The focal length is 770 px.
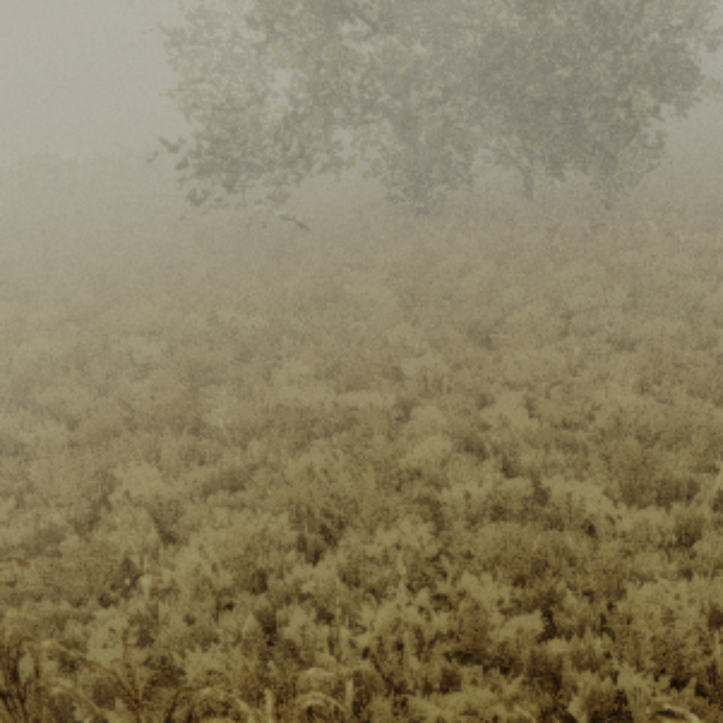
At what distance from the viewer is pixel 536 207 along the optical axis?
828 inches

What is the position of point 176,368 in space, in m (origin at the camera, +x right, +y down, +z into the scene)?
(-2.56, 0.18, 11.49)

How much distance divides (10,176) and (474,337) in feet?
84.6

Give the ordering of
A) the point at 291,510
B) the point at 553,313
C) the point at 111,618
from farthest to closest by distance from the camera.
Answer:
the point at 553,313 > the point at 291,510 > the point at 111,618

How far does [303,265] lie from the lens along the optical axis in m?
17.3

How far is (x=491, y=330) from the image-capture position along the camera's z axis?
1212 cm

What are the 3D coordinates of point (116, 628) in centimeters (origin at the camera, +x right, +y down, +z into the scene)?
(-182, 204, 590)

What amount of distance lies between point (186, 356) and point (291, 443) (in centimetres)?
374

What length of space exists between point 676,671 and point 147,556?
14.7 feet

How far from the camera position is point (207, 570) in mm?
6131

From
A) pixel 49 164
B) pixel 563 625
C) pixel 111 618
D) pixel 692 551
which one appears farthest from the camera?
pixel 49 164

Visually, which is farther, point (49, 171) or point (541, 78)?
point (49, 171)

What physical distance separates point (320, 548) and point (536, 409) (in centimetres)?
335

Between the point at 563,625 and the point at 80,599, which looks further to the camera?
the point at 80,599

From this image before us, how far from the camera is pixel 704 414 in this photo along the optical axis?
767 cm

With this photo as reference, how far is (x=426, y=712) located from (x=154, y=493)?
407cm

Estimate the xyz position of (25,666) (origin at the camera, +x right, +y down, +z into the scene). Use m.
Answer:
(-2.22, 2.07, 5.29)

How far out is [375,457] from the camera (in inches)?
304

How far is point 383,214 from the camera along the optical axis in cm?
2112

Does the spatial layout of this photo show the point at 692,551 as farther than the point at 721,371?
No

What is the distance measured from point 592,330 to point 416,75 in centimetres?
1037

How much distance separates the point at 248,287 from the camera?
618 inches

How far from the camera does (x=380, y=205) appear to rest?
22.8 m
